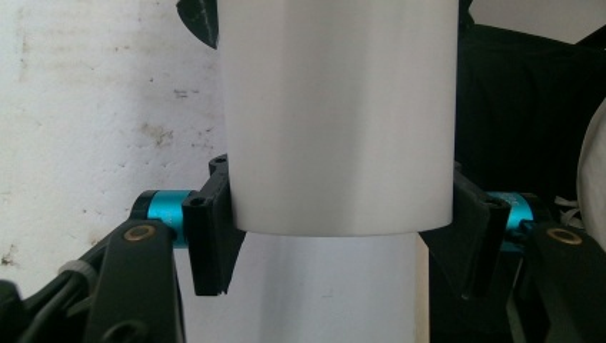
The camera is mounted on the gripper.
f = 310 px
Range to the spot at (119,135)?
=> 199 millimeters
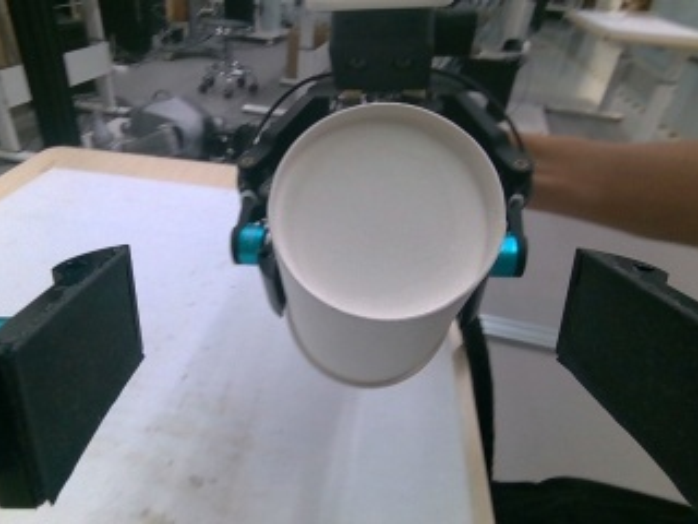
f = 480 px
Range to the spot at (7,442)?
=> 60 millimeters
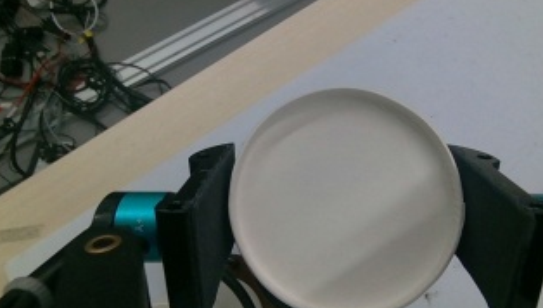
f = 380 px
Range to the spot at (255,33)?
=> 1147 millimeters
